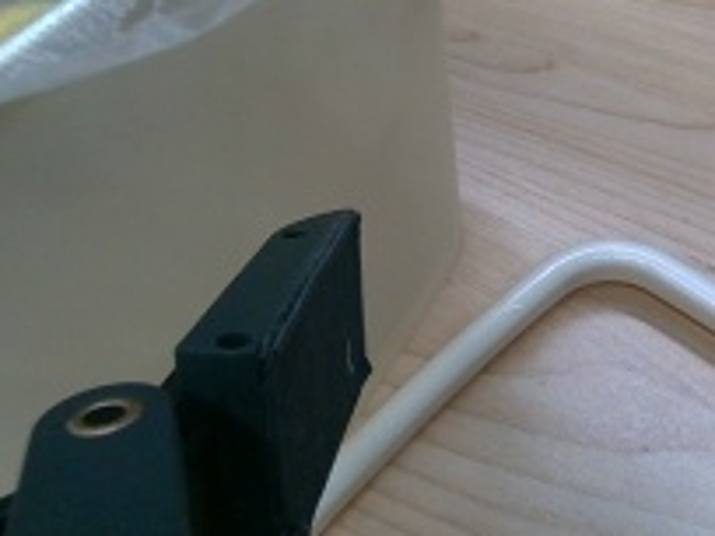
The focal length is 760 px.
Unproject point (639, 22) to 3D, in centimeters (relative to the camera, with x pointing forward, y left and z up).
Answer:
(26.8, -10.5, 9.2)

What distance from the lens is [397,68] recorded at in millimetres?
164

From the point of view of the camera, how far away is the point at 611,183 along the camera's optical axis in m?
0.232

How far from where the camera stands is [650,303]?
0.681 ft

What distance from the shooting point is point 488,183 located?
0.242 m

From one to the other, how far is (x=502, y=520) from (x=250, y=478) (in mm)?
130

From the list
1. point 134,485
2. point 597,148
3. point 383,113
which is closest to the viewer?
point 134,485

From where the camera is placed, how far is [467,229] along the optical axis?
0.234 meters

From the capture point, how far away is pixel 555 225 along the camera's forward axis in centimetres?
22.9

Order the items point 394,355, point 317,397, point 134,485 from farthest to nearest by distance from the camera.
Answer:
point 394,355
point 317,397
point 134,485

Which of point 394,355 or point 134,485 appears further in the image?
point 394,355

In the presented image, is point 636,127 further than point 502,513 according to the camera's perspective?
Yes

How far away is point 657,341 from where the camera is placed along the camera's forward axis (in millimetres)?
201

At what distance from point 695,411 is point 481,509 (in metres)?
0.060

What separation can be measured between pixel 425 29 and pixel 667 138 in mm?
112

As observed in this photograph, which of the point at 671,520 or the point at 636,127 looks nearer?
the point at 671,520

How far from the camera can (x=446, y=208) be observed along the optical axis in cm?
21.2

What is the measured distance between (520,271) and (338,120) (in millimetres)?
93

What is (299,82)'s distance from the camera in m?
0.130

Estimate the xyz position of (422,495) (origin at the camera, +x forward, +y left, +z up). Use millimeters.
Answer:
(195, -17, -57)

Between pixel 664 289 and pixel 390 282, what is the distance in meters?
0.076

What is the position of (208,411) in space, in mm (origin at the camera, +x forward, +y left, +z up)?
(72, 13, -12)

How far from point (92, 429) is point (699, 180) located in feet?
0.675
